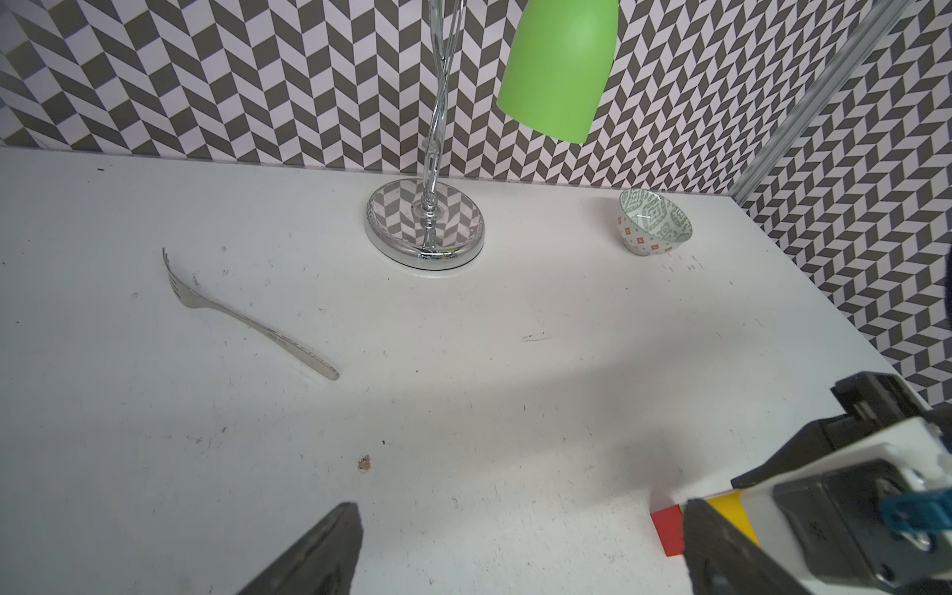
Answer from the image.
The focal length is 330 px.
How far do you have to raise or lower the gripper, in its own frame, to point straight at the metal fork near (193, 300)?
The gripper should go 0.031 m down.
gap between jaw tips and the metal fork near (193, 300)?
0.335 m away.
